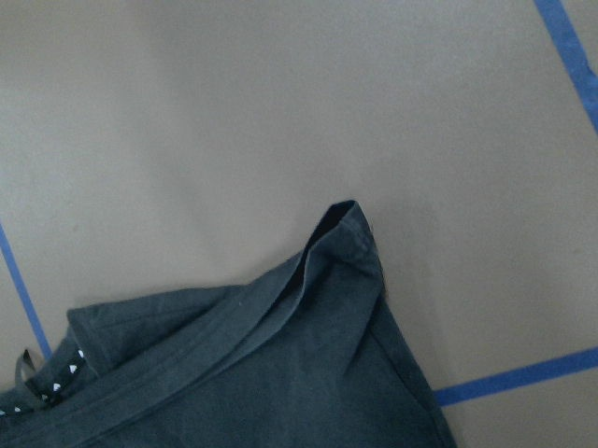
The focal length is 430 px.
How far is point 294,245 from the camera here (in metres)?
0.259

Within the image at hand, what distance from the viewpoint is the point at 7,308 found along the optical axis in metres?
0.349

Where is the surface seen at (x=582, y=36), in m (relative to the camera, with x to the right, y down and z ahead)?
(0.133, -0.088, 0.203)

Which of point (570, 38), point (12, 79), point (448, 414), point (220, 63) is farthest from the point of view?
point (12, 79)

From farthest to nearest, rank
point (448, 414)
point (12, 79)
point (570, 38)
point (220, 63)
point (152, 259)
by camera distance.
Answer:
point (12, 79), point (152, 259), point (220, 63), point (448, 414), point (570, 38)

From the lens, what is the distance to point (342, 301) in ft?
0.810

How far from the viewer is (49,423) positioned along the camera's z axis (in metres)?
0.340

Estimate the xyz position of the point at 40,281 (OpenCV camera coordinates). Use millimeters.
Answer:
(-201, 46, 333)

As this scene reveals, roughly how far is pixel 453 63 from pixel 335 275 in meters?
0.130

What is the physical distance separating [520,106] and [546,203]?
0.162 ft

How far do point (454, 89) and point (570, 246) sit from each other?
97 mm

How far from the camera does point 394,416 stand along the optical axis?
0.796 feet

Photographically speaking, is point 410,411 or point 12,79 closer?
point 410,411

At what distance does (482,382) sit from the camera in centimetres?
23.0

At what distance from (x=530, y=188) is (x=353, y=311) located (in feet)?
0.368

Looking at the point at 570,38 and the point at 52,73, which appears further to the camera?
the point at 52,73

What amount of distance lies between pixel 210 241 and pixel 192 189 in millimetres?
35

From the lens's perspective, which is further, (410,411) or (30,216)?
(30,216)

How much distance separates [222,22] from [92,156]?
132mm

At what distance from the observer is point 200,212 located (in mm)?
279

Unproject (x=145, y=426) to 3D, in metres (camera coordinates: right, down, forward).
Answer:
(-0.110, 0.145, 0.307)

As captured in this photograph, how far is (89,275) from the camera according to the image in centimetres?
31.6

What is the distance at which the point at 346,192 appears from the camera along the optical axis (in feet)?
0.808
